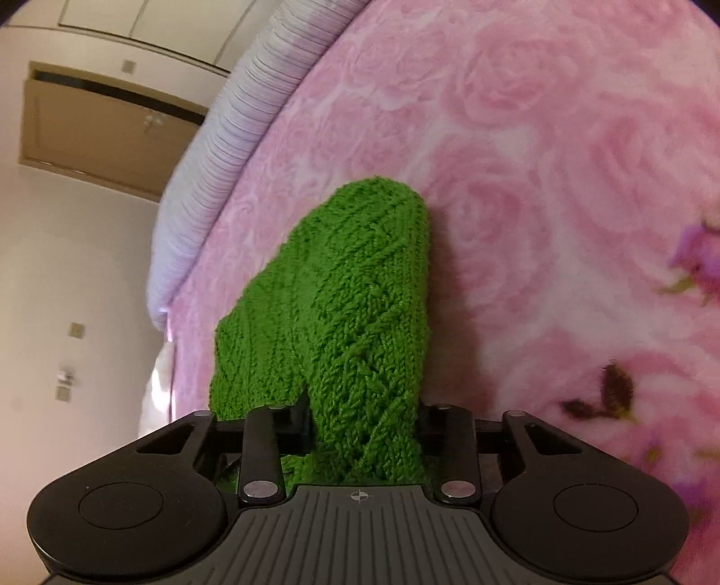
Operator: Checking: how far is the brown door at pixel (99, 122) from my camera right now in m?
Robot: roughly 1.397 m
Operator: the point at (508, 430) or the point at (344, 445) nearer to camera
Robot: the point at (508, 430)
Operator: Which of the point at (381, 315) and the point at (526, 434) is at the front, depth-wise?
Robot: the point at (526, 434)
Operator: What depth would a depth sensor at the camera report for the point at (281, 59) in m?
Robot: roughly 0.476 m
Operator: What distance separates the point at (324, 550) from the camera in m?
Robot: roughly 0.043 m
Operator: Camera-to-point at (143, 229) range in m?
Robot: roughly 2.000 m
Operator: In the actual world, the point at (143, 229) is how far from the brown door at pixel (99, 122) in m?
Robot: roughly 0.874 m
